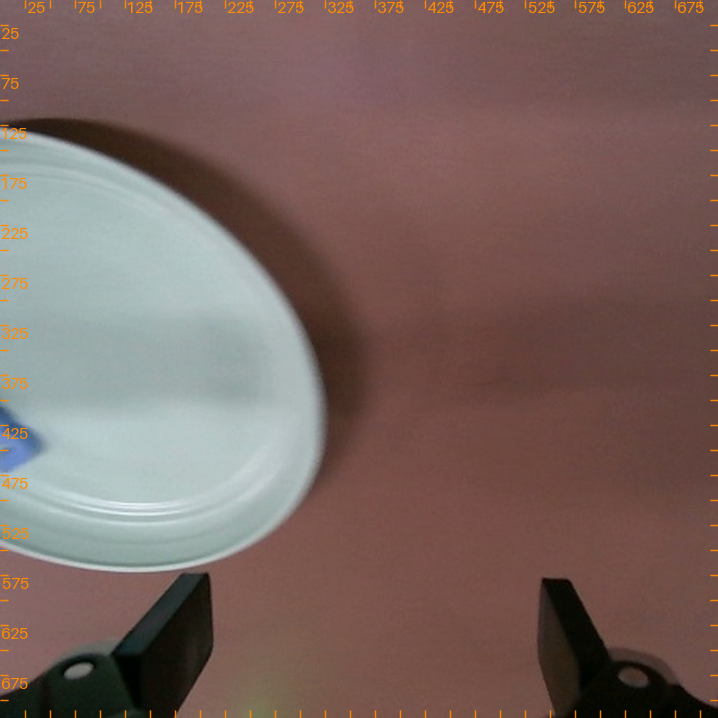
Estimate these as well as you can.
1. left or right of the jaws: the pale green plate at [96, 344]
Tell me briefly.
Left, I think.
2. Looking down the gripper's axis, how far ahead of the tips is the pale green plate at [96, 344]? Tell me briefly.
Something like 8.7cm.
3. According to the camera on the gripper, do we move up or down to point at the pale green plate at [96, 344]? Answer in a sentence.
Move the hand up.
